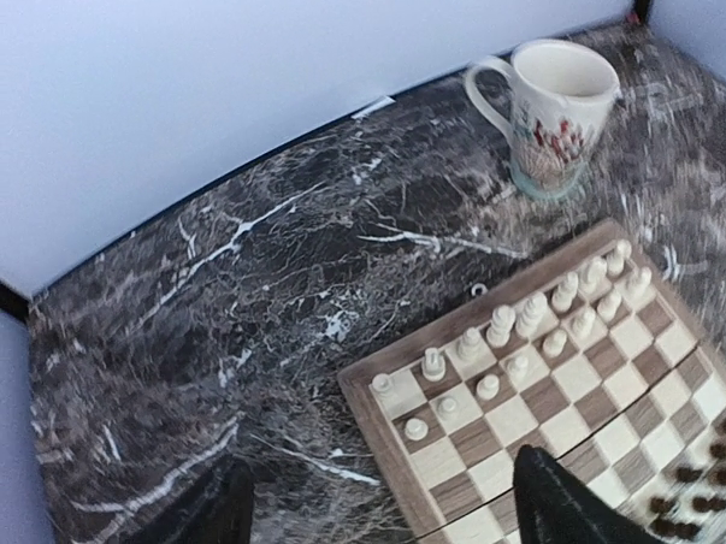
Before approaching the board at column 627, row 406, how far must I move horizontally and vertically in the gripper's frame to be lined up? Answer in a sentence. The in-plane displacement from the gripper axis to the board at column 627, row 406 amounts to 7.5 in right and 4.8 in down.
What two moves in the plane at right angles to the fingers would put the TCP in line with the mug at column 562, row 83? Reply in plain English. 6.6 in right and 3.9 in up to line up with the mug.
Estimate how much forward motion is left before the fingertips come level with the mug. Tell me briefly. Roughly 12.1 in ahead of the tips.
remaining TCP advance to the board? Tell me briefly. 5.1 in ahead.
